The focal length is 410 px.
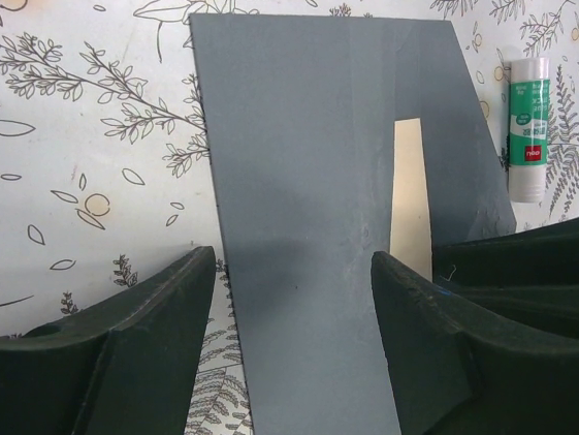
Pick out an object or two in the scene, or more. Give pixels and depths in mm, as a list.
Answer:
- small green-and-white glue stick (527, 130): 226 mm
- envelope (314, 145): 169 mm
- letter (411, 207): 205 mm

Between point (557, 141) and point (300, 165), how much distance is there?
0.210 metres

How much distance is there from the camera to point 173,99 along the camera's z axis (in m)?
0.137

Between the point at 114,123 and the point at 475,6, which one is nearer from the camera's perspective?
the point at 114,123

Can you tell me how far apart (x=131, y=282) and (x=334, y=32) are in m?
0.126

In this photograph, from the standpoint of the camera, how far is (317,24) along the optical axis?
6.32 inches

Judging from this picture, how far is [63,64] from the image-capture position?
119 mm

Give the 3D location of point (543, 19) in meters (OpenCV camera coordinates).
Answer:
(0.155, -0.121, 0.241)

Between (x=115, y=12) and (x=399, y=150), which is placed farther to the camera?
(x=399, y=150)

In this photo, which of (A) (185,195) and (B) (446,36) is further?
(B) (446,36)

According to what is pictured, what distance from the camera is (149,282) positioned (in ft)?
0.349

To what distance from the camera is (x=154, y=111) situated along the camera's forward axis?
135 millimetres

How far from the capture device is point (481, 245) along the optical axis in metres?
0.198

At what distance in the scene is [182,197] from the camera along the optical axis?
0.144 metres

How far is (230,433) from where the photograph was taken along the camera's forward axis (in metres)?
0.172

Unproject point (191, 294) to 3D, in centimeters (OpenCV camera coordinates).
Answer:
(-2.9, 2.3, 12.2)

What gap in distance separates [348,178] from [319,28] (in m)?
0.064

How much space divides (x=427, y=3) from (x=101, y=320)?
0.194m
